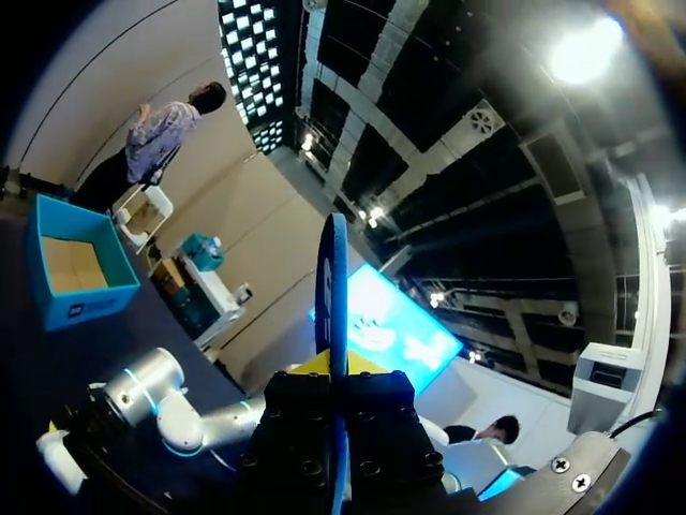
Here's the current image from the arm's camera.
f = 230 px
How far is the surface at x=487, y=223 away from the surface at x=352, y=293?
384.9 cm
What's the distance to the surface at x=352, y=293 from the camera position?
179.0 cm
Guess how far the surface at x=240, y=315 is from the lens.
193.2 cm
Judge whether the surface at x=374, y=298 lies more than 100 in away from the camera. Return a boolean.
false
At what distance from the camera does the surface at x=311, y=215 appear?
229.1 cm
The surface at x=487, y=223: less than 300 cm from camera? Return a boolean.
false
